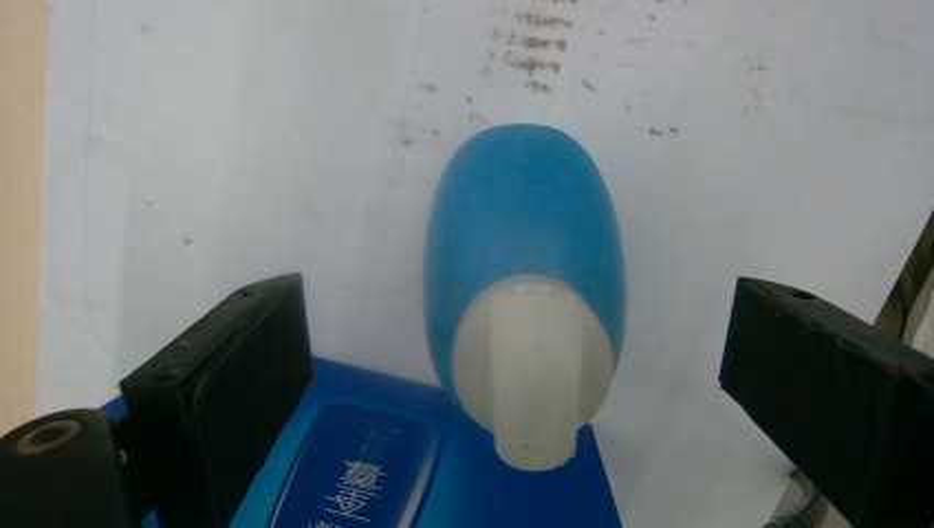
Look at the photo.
From what you can see, is the white cap @ x=534, y=366 too wide to fit between fingers opened to 5cm? Answer: no
Which 3D move takes the bottle @ x=523, y=247 to the white cap @ x=534, y=366, stated as camera left/right, up/down and forward/back distances? [centimeters] Answer: 0.0cm to the right, 2.3cm down, 1.8cm back
